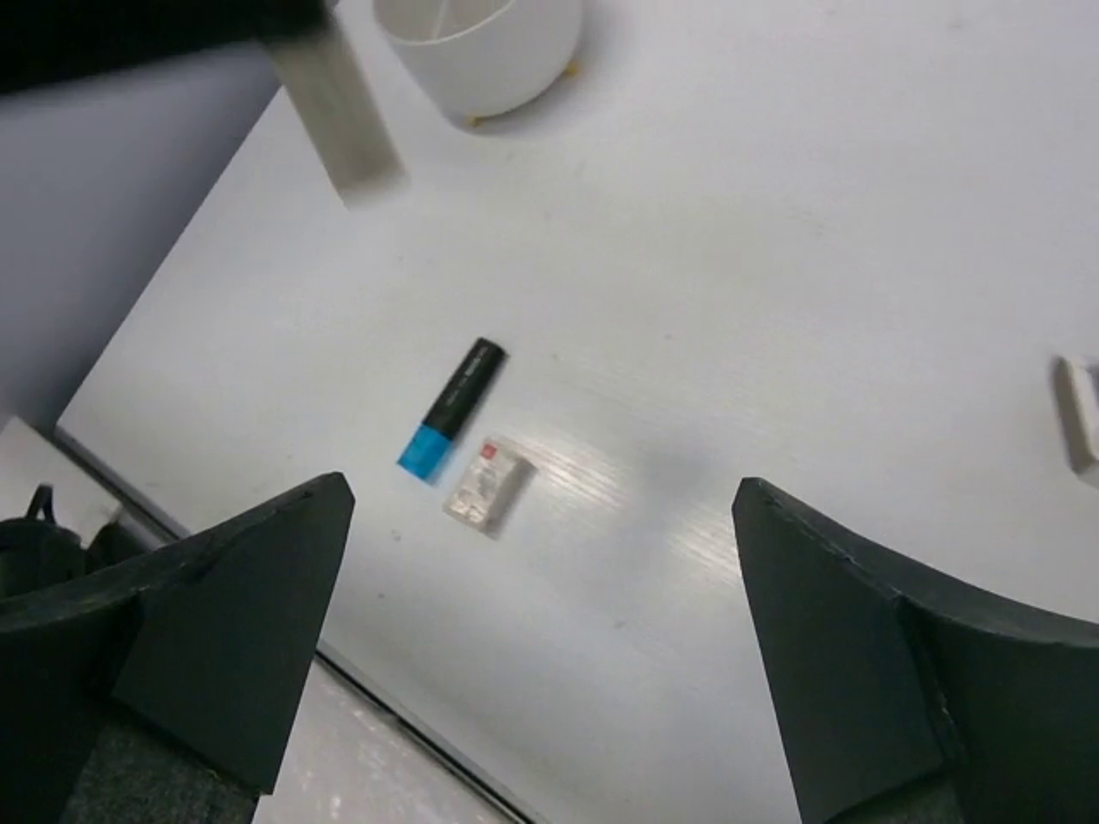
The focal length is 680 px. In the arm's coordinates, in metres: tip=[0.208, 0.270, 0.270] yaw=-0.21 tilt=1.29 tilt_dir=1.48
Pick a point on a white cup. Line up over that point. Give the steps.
White cup: pixel (481, 43)
Spot straight below the gripper: (725, 608)
Gap right in the picture ~ -0.119 m
Gap up in the picture ~ 0.372 m
Picture right, in the arm's axes = (cos(yaw), sin(yaw)) = (cos(-0.21), sin(-0.21)) = (0.978, -0.208)
Picture up, in the arm's axes = (-sin(yaw), cos(yaw)) = (0.208, 0.978)
Move = gap right * picture right + gap up * picture up = -0.119 * (0.978, -0.208) + 0.372 * (0.208, 0.978) = (-0.039, 0.389) m
Goal = tip + move = (0.208, 0.270) + (-0.039, 0.389) = (0.169, 0.659) m
Distance to move = sqrt((-0.039)**2 + 0.389**2) = 0.391 m
Already lined up (within 0.02 m)? 0.391 >= 0.02, so no
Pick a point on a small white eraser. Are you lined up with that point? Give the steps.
Small white eraser: pixel (488, 484)
Spot straight below the gripper: (725, 608)
Gap right in the picture ~ -0.137 m
Gap up in the picture ~ 0.078 m
Picture right, in the arm's axes = (cos(yaw), sin(yaw)) = (cos(-0.21), sin(-0.21)) = (0.978, -0.208)
Picture up, in the arm's axes = (-sin(yaw), cos(yaw)) = (0.208, 0.978)
Move = gap right * picture right + gap up * picture up = -0.137 * (0.978, -0.208) + 0.078 * (0.208, 0.978) = (-0.118, 0.105) m
Goal = tip + move = (0.208, 0.270) + (-0.118, 0.105) = (0.090, 0.375) m
Distance to move = sqrt((-0.118)**2 + 0.105**2) = 0.158 m
Lined up (within 0.02 m)? 0.158 >= 0.02, so no
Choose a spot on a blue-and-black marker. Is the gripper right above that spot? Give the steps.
Blue-and-black marker: pixel (450, 407)
Spot straight below the gripper: (725, 608)
Gap right in the picture ~ -0.168 m
Gap up in the picture ~ 0.134 m
Picture right, in the arm's axes = (cos(yaw), sin(yaw)) = (cos(-0.21), sin(-0.21)) = (0.978, -0.208)
Picture up, in the arm's axes = (-sin(yaw), cos(yaw)) = (0.208, 0.978)
Move = gap right * picture right + gap up * picture up = -0.168 * (0.978, -0.208) + 0.134 * (0.208, 0.978) = (-0.136, 0.166) m
Goal = tip + move = (0.208, 0.270) + (-0.136, 0.166) = (0.072, 0.436) m
Distance to move = sqrt((-0.136)**2 + 0.166**2) = 0.215 m
Lined up (within 0.02 m)? 0.215 >= 0.02, so no
